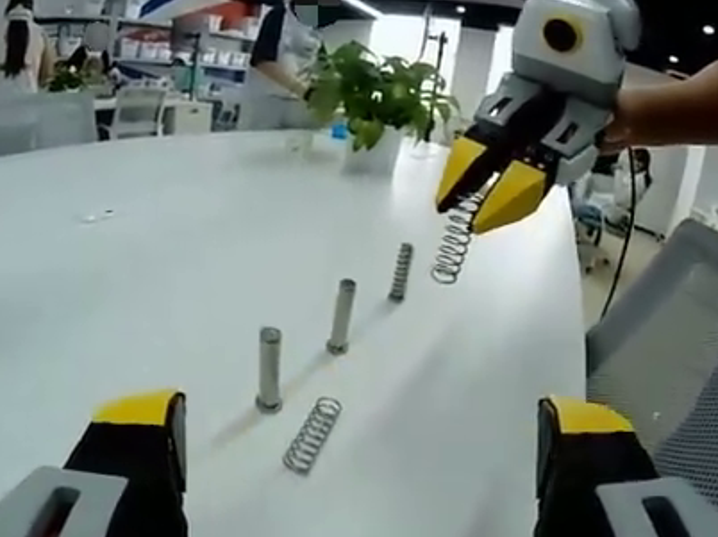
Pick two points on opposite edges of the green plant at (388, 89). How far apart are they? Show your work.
True size: about 34.9 cm
Edges: (310, 103), (444, 80)
Size in pixels = sqrt((444 - 310)^2 + (103 - 80)^2) = 136 px
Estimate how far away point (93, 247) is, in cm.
34.0
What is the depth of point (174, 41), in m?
3.327
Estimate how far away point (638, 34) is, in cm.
17.2
